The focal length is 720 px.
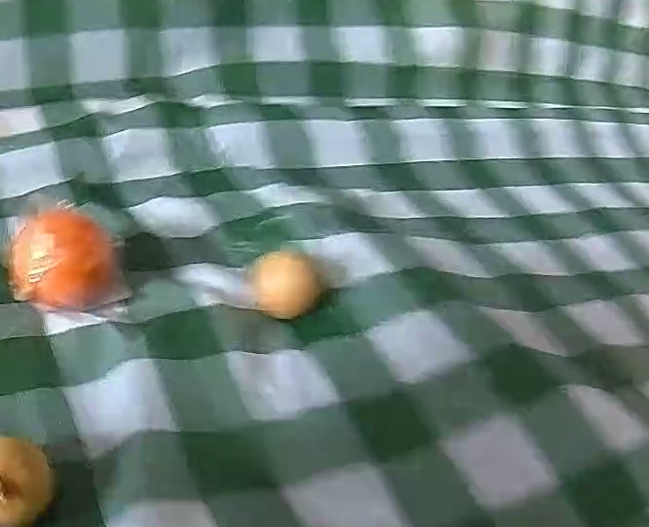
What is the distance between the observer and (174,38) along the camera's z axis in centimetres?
43.6

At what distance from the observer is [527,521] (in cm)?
21.1

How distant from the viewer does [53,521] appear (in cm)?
17.9

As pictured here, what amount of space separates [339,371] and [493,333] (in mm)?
67

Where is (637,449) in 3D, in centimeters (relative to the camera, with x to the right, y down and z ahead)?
(11.5, 6.0, 23.9)

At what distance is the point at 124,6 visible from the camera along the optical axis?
416 mm

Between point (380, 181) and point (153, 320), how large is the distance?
0.612 ft

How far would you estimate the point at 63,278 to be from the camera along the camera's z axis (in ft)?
0.813

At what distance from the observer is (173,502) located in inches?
7.57

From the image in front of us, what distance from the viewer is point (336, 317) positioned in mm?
278

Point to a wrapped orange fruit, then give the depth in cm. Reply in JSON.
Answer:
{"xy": [60, 260], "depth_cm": 24.7}

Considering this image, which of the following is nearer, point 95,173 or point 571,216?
point 95,173

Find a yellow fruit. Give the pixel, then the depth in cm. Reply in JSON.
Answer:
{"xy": [8, 483], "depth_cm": 17.2}

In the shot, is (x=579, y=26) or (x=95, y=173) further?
(x=579, y=26)

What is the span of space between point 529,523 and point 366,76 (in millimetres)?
342

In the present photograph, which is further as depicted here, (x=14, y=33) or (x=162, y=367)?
(x=14, y=33)

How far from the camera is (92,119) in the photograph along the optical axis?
37.7 centimetres

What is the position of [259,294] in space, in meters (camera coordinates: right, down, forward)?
(-0.025, 0.012, 0.276)

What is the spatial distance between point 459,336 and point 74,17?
294mm
